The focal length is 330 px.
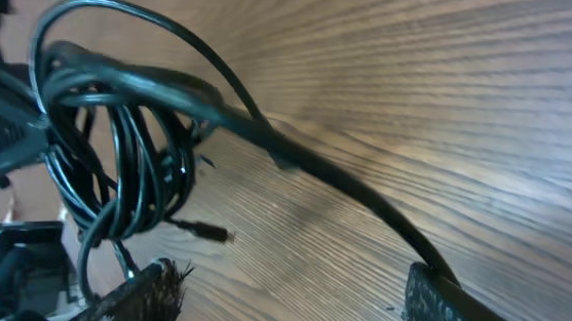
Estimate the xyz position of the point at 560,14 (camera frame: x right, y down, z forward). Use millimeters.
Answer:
(149, -79, 173)

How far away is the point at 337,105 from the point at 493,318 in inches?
8.91

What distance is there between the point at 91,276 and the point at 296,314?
55.7cm

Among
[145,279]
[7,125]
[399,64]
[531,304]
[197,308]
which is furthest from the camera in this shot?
[197,308]

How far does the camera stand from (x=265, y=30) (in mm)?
350

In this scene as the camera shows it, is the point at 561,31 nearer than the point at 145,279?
No

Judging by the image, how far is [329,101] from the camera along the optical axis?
0.922 ft

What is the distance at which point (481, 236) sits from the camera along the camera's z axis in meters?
0.191

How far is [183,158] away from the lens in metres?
0.154

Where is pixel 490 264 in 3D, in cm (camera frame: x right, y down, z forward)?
(11.7, 5.9, 18.7)

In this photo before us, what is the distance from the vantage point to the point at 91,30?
0.820m

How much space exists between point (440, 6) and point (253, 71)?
197 millimetres

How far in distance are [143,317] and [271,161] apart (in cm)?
25.6

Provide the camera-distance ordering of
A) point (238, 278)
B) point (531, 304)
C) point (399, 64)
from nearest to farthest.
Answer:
point (531, 304), point (399, 64), point (238, 278)

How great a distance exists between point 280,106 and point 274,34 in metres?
0.078

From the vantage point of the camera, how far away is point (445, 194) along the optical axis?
0.681 feet

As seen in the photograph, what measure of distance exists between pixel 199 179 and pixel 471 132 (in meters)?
0.310

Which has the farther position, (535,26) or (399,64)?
(399,64)

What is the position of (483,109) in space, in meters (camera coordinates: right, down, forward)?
(0.119, -0.031, 0.196)

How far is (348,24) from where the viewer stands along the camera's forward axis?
0.273m

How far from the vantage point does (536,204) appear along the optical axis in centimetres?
17.4

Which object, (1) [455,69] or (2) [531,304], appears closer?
(2) [531,304]

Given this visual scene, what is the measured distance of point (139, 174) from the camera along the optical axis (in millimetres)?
152
